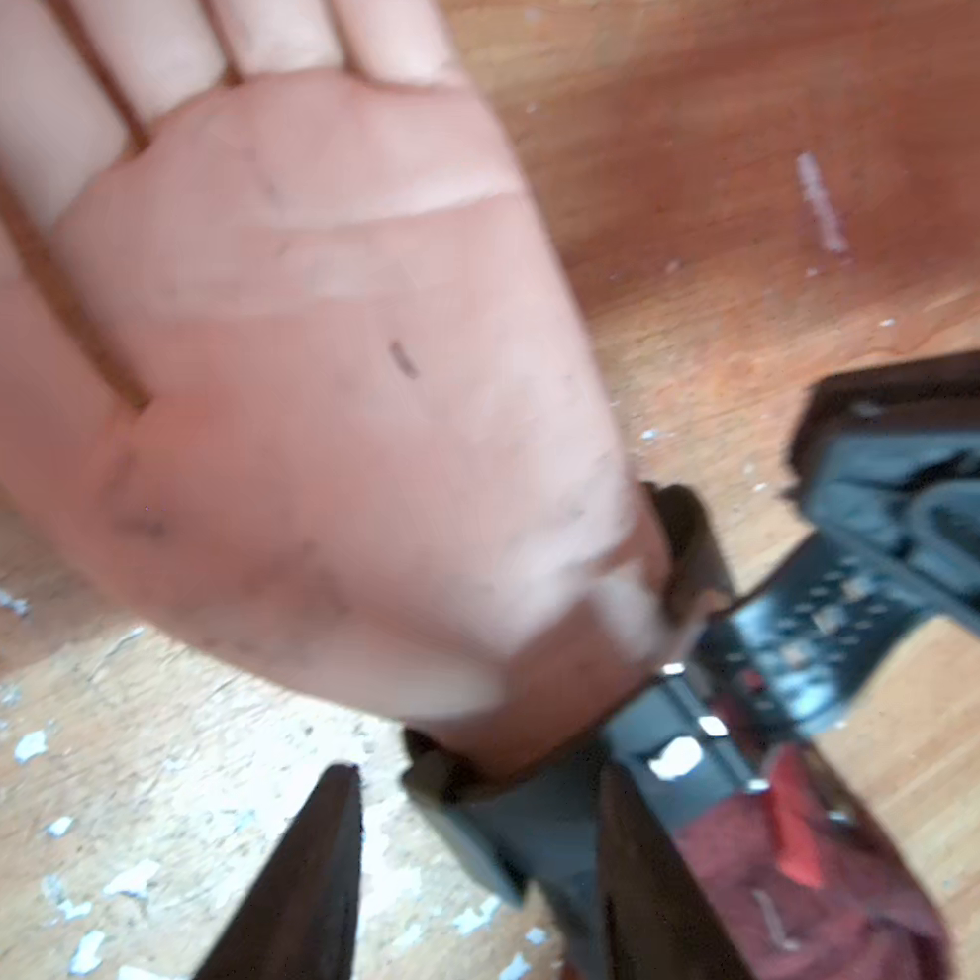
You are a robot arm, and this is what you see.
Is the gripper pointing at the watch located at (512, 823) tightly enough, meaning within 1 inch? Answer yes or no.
yes
